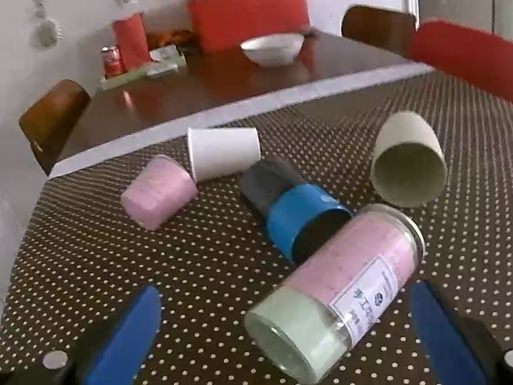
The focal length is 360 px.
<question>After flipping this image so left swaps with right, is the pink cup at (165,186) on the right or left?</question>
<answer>right</answer>
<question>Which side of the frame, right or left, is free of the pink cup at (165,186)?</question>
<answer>right</answer>
